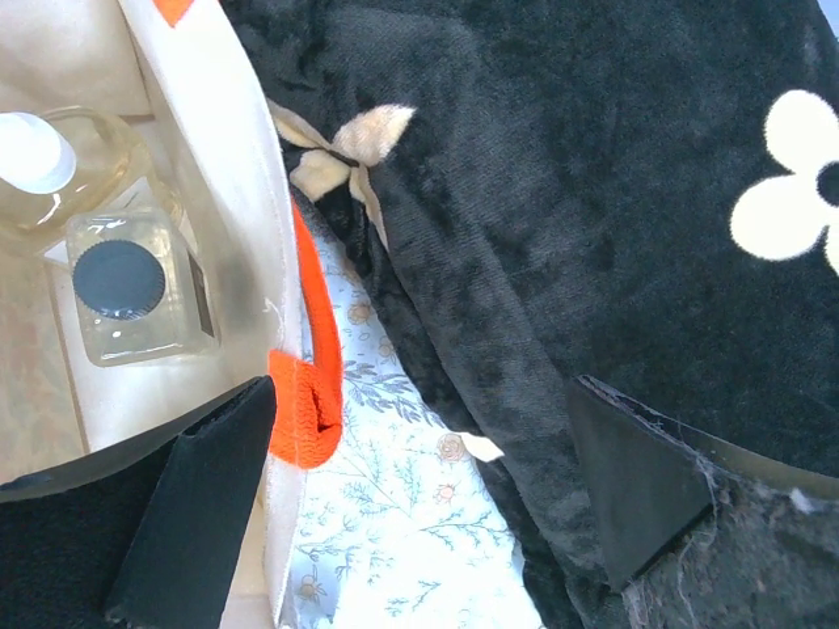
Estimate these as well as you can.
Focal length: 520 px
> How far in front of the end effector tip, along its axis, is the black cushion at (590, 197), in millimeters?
131 mm from the fingertips.
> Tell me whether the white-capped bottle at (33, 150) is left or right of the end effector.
Left for the white-capped bottle at (33, 150).
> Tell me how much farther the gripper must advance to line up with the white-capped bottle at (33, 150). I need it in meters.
About 0.113 m.
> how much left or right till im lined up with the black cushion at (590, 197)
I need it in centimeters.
Probably 8.3 cm right.
